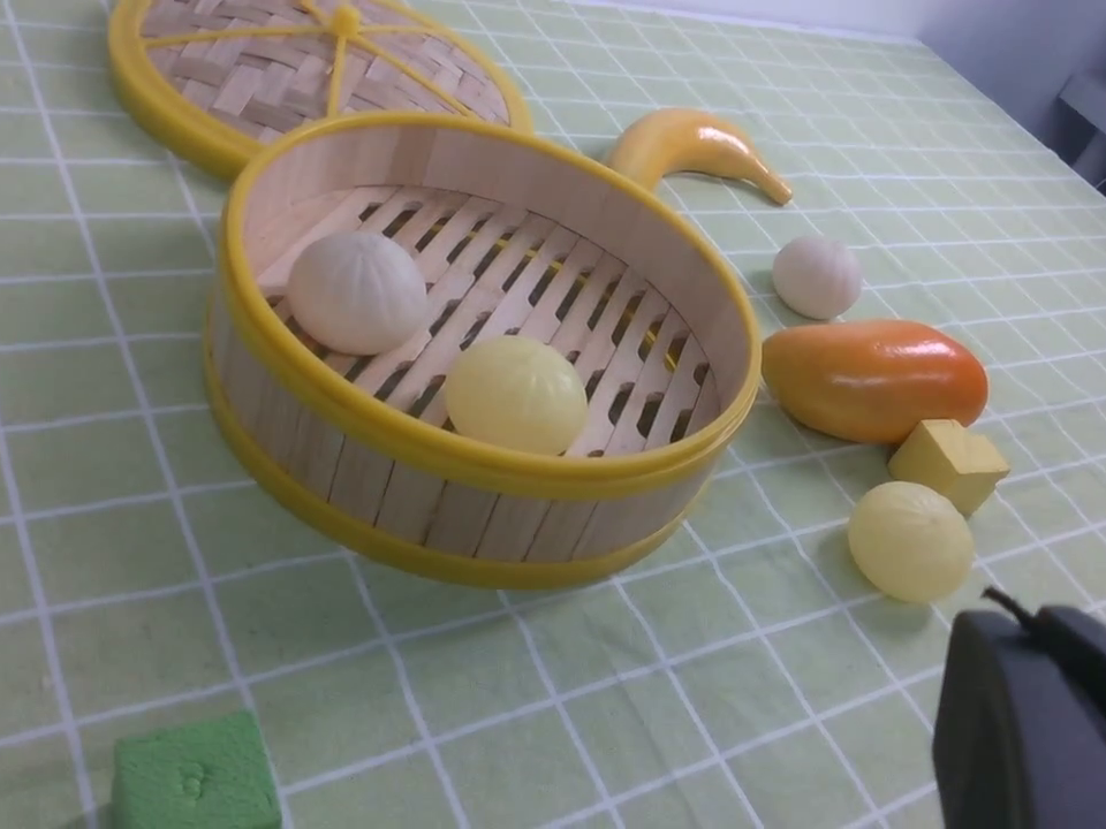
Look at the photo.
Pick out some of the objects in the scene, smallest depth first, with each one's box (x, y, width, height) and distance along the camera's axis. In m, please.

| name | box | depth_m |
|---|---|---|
| green block | [112, 710, 169, 119] | 0.270 |
| pale yellow ball | [441, 335, 147, 120] | 0.376 |
| white ball | [287, 231, 142, 125] | 0.384 |
| pale yellow ball | [847, 481, 128, 122] | 0.444 |
| beige wooden block | [888, 419, 122, 98] | 0.495 |
| orange toy vegetable | [763, 319, 225, 125] | 0.498 |
| round bamboo steamer basket | [205, 112, 555, 476] | 0.507 |
| woven bamboo steamer lid | [108, 0, 423, 180] | 0.513 |
| white ball | [772, 236, 90, 84] | 0.591 |
| yellow toy banana | [606, 108, 187, 97] | 0.642 |

